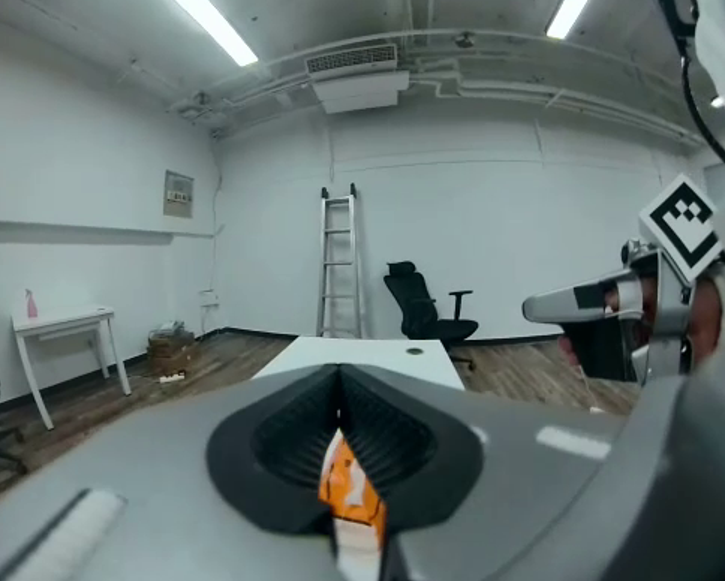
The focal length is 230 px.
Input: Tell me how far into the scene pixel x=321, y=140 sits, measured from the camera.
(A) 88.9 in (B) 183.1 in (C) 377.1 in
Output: (A) 88.9 in
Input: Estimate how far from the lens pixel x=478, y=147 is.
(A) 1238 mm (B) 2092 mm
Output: (B) 2092 mm
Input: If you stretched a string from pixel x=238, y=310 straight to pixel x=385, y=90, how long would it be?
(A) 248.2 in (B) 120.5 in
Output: (B) 120.5 in
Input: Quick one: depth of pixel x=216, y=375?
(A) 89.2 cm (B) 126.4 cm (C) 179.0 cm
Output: (C) 179.0 cm
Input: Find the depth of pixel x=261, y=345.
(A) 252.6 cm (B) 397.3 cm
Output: (A) 252.6 cm
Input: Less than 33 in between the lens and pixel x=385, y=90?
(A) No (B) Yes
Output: (A) No
